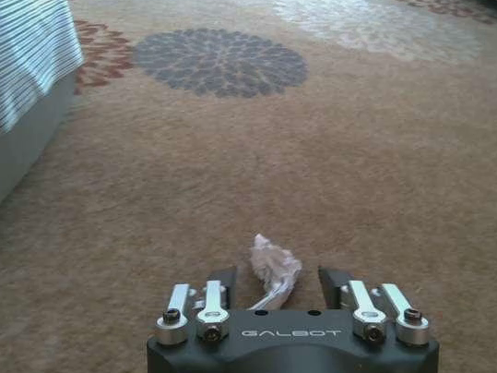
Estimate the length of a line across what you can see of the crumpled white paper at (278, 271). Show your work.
Actual span ≈ 2.9 cm
Edge pixels: (253, 271), (299, 272)
Span in the image = √((299 − 253)² + (272 − 271)²) = 46 px
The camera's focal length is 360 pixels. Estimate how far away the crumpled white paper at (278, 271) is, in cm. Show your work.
Distance from the camera = focal length × actual span / span in the image = 360 × 2.9 / 46 = 22.7 cm
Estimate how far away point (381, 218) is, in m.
0.29
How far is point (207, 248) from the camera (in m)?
0.25
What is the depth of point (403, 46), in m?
0.67
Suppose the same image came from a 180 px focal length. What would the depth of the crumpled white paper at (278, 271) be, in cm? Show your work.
Distance from the camera = focal length × actual span / span in the image = 180 × 2.9 / 46 = 11.3 cm
